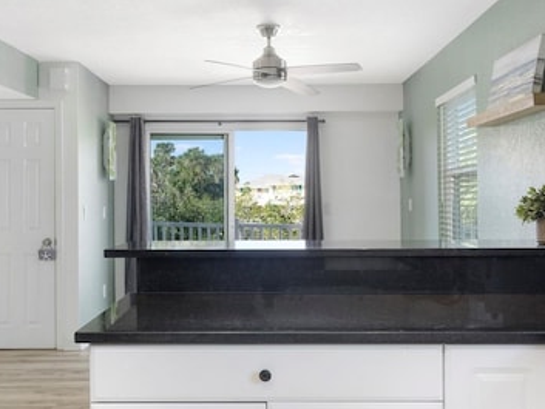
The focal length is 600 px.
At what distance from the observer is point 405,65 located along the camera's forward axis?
540 cm

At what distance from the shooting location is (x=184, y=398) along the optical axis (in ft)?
5.32

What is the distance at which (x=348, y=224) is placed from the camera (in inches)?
255

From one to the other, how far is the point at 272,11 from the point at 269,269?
6.83 feet

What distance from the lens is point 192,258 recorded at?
223 cm

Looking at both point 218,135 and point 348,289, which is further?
point 218,135

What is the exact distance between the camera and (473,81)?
413cm

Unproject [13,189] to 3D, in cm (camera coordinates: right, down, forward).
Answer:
(-223, -13, 513)

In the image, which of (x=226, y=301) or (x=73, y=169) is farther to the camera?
(x=73, y=169)

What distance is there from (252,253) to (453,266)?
0.73 metres

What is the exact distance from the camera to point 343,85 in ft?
20.5

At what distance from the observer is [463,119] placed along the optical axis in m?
4.53

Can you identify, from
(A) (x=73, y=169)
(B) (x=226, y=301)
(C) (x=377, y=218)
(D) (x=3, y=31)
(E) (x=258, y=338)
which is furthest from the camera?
(C) (x=377, y=218)

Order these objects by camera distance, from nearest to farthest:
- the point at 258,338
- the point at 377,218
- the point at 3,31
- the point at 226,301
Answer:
the point at 258,338 → the point at 226,301 → the point at 3,31 → the point at 377,218

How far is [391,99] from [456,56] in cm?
180

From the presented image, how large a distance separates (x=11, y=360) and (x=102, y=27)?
2.74 metres

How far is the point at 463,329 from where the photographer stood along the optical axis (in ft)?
5.39

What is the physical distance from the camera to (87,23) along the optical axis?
399 centimetres

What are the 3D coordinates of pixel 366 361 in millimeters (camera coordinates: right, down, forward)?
(253, 423, 1622)

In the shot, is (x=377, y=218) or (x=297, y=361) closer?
(x=297, y=361)

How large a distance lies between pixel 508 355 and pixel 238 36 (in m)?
3.24

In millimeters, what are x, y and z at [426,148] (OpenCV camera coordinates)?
(1379, -497, 5398)

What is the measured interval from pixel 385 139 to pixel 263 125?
1.32 metres
